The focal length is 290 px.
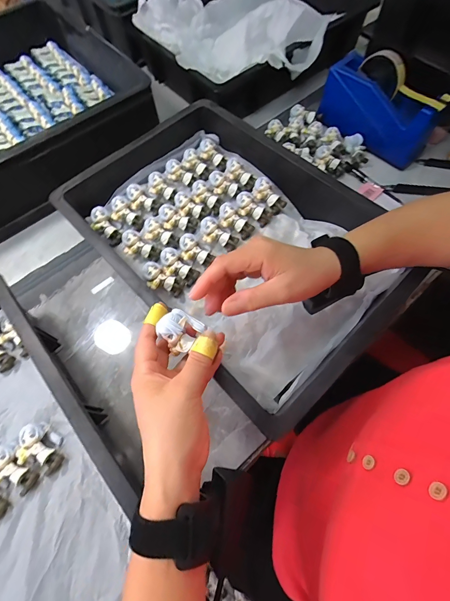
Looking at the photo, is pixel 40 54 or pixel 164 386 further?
pixel 40 54

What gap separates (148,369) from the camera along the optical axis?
0.243 meters

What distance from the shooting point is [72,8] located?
720 mm

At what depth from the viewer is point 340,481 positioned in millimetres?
270

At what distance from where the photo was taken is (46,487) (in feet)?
1.135

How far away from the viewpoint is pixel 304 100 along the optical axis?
573mm

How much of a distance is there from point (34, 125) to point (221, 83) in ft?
1.159

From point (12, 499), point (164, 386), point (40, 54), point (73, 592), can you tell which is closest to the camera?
point (164, 386)

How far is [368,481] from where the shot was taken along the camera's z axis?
239 mm

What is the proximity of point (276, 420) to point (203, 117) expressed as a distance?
1.593 ft

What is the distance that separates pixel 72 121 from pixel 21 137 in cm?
15.3

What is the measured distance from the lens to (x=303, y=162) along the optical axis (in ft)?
1.379

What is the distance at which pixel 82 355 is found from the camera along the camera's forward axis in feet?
1.377

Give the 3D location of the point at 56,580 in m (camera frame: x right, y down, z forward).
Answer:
(-0.178, 0.295, 0.312)

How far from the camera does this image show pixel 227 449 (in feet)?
1.186

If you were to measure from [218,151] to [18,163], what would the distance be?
313mm

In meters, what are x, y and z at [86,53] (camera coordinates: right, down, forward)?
(-0.276, -0.490, 0.580)

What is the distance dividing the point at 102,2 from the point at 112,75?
17.8 cm

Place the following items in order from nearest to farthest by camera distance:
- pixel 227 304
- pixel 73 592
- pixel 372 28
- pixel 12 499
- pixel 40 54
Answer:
pixel 227 304 < pixel 73 592 < pixel 12 499 < pixel 372 28 < pixel 40 54

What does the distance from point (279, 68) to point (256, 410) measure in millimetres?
558

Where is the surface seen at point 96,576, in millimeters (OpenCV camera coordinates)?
(-137, 294, 315)

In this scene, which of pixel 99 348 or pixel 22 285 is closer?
pixel 99 348

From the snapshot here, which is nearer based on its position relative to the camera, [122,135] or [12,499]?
[12,499]
